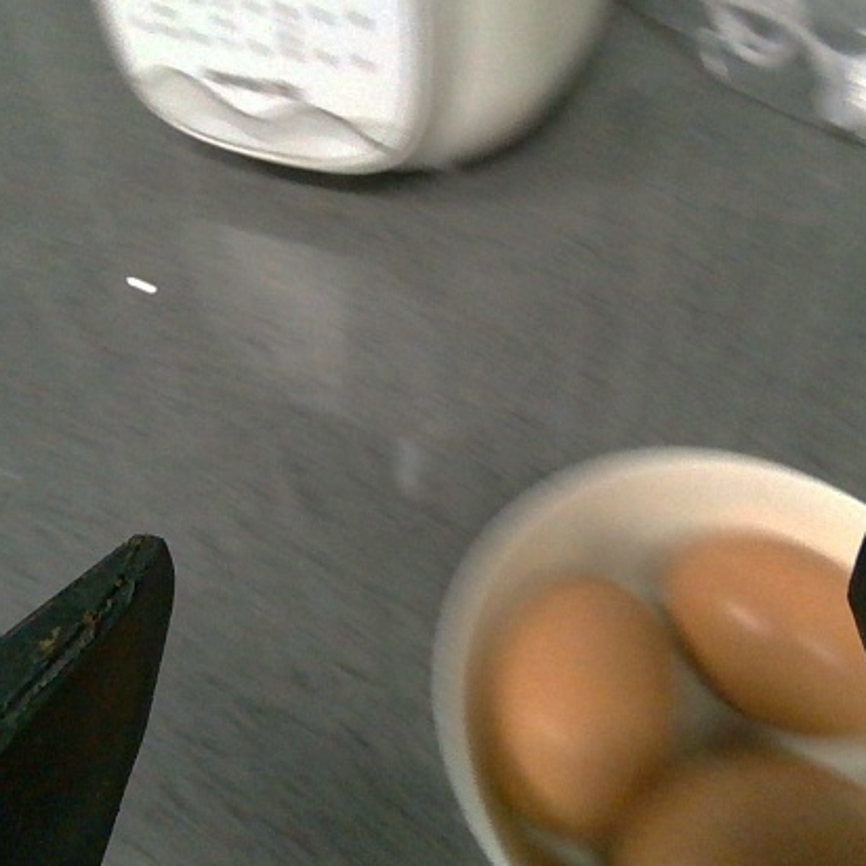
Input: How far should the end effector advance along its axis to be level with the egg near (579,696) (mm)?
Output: 48 millimetres
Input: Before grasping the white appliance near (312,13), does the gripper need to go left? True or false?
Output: true
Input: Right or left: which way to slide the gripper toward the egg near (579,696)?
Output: right
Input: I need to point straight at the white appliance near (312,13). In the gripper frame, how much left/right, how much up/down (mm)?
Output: 52 millimetres to the left; 30 millimetres up
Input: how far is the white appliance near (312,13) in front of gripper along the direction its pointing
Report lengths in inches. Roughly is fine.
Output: 10 inches
